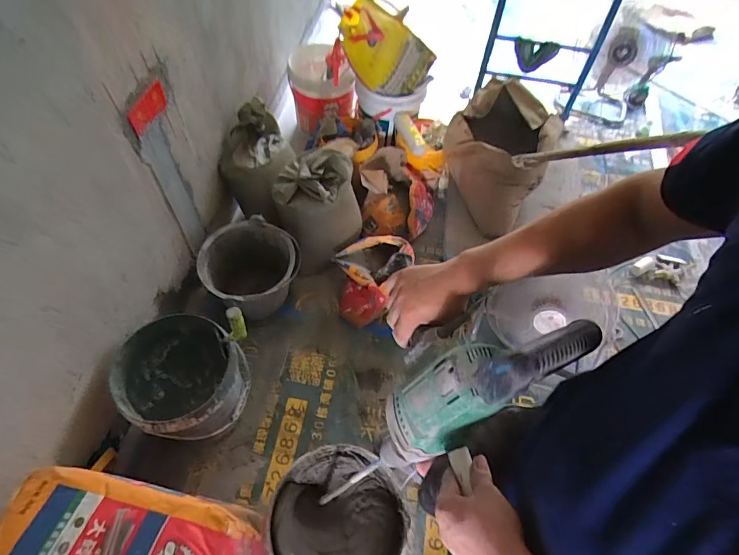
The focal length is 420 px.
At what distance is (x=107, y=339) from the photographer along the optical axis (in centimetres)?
109.7

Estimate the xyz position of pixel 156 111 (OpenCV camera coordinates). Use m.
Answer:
(-0.562, -0.437, 1.119)

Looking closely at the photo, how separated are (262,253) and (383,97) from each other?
2.671 ft

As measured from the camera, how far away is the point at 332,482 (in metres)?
1.003

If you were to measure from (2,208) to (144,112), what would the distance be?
453mm

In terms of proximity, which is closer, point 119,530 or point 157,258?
point 119,530

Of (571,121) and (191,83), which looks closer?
(191,83)

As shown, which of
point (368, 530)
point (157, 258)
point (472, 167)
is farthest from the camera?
point (472, 167)

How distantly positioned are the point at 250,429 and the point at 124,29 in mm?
1119

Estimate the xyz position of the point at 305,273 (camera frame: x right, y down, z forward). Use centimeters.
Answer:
(-23.9, -1.4, 158.2)

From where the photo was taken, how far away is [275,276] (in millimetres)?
1517

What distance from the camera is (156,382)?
1.116m

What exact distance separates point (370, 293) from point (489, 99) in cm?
93.6

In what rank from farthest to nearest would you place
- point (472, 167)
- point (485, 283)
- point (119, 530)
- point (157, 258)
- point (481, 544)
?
point (472, 167), point (157, 258), point (119, 530), point (485, 283), point (481, 544)

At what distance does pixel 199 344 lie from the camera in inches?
47.20

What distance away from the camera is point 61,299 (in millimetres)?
913

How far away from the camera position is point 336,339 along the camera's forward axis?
155.9 centimetres

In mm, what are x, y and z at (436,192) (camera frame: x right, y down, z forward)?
(312, -397, 1978)

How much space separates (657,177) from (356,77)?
5.034 ft

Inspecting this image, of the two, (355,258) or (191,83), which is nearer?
(191,83)

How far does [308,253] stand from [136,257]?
1.862 ft

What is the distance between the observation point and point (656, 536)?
0.885ft

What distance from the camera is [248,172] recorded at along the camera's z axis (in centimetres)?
157.3
